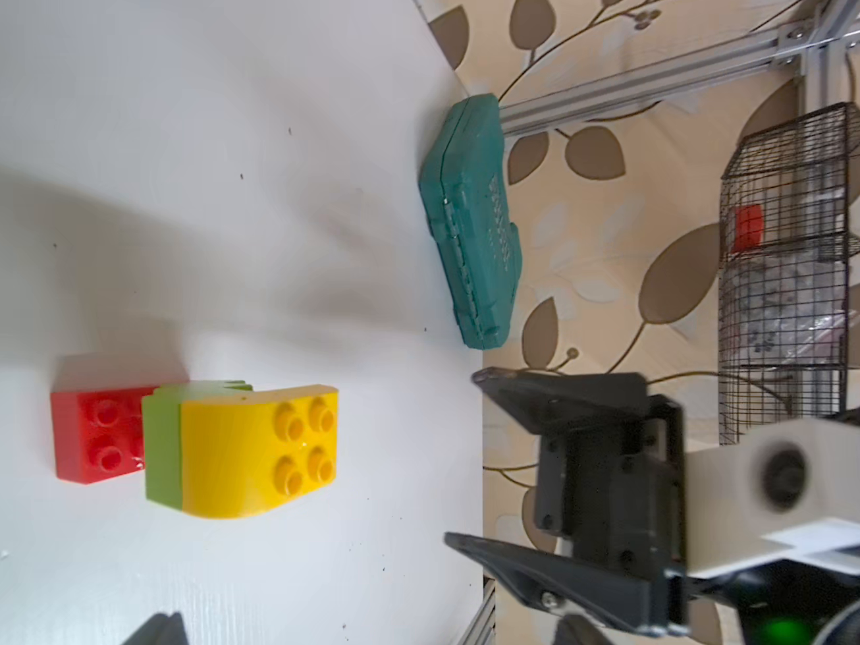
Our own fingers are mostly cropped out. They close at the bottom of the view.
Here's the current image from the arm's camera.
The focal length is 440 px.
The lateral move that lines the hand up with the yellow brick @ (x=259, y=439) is 3.3 cm to the left.
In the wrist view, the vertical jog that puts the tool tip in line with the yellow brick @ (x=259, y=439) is 1.6 cm up.
